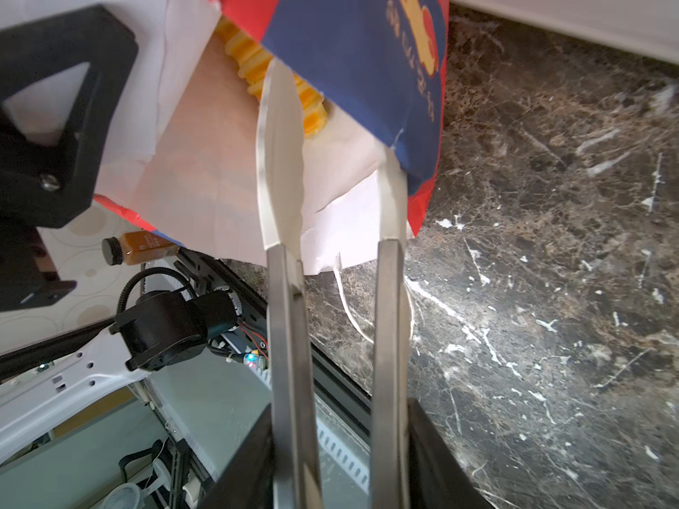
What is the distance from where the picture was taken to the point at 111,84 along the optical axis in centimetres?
10.6

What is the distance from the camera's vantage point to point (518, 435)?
0.260 metres

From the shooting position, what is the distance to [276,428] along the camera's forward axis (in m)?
0.076

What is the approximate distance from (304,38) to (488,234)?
22.2 centimetres

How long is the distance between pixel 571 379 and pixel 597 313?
0.057m

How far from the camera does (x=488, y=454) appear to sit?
0.919 ft

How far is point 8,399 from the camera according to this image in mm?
312

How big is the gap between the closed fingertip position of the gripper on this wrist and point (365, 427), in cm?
31.2

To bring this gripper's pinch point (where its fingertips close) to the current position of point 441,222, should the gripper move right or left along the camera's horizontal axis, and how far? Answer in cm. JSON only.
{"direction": "right", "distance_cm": 9.4}

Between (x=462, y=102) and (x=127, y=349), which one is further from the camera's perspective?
(x=127, y=349)

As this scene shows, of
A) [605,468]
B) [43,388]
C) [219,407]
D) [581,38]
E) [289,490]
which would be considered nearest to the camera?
[289,490]

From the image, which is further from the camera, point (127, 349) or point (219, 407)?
point (219, 407)

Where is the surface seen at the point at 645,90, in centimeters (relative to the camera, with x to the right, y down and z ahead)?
(19.2, -9.7, 17.5)

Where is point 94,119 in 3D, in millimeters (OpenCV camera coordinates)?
(-94, -48, 110)

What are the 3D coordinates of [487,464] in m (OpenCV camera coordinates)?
(0.147, 0.195, 0.283)

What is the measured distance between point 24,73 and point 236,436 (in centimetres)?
60.9

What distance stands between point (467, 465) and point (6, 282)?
374 mm

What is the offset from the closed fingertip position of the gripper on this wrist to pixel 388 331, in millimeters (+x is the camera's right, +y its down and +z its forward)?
(14, -28, -10)

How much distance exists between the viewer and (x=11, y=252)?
0.114m

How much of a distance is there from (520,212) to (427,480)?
21.7 centimetres

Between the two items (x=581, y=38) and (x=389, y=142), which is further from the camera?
(x=581, y=38)

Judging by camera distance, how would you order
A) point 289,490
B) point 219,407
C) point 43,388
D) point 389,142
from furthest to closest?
point 219,407 > point 43,388 > point 389,142 > point 289,490

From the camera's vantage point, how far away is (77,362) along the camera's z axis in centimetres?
33.5

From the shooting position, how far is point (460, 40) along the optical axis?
225mm

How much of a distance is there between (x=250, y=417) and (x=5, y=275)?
482mm

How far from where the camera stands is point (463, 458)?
0.296 metres

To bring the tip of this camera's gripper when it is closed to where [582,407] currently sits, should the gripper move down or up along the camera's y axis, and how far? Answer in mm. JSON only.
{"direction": "down", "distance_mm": 66}
